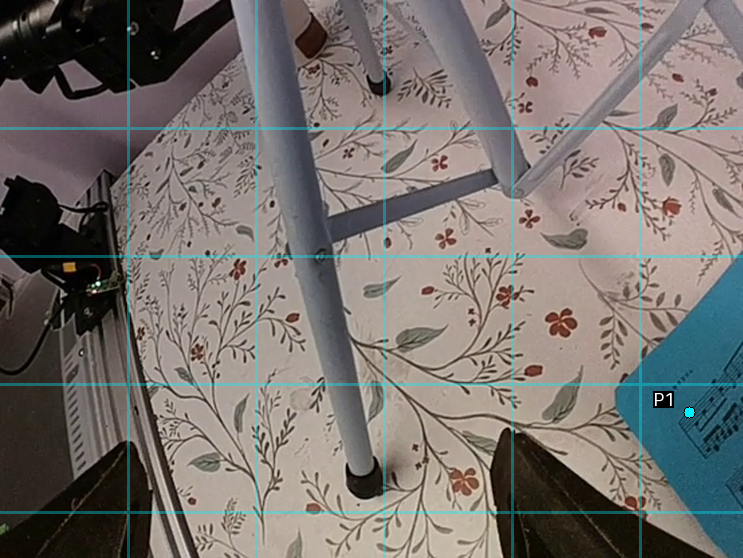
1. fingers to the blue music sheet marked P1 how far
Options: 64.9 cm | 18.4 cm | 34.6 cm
18.4 cm
